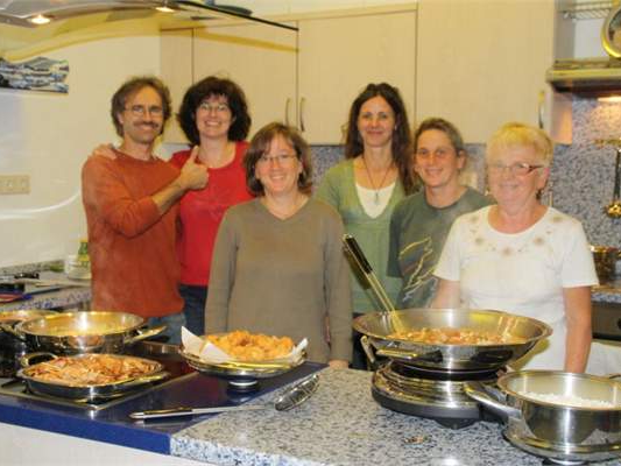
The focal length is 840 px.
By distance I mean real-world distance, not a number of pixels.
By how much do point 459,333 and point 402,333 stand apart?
13 cm

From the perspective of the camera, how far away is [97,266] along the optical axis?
3080 millimetres

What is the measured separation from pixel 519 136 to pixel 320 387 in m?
0.87

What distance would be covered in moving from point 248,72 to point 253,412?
272 cm

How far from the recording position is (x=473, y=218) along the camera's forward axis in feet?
7.72

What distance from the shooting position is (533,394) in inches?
63.7

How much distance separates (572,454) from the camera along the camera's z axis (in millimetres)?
1435

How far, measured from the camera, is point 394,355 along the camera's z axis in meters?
1.68

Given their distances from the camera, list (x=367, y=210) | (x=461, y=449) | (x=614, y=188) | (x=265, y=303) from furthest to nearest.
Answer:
1. (x=614, y=188)
2. (x=367, y=210)
3. (x=265, y=303)
4. (x=461, y=449)

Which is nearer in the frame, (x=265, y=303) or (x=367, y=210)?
(x=265, y=303)

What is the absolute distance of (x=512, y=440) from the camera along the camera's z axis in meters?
1.50

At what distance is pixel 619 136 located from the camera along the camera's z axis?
3913 mm

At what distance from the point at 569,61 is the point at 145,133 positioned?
5.83 feet

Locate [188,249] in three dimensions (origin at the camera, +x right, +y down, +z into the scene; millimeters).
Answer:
(-457, 63, 3144)

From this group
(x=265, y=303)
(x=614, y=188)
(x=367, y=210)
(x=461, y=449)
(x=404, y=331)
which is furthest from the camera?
(x=614, y=188)

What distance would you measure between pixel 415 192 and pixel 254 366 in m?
1.40

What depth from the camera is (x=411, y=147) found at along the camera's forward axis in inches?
123

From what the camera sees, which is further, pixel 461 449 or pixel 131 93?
pixel 131 93

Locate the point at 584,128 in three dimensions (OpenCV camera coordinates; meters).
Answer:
(1.29, -0.49, 3.99)

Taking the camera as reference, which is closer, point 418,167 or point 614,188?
point 418,167

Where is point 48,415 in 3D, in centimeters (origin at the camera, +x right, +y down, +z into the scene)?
(-55, 38, 176)

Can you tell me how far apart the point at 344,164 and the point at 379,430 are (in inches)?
65.2

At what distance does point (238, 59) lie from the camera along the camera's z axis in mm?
4260
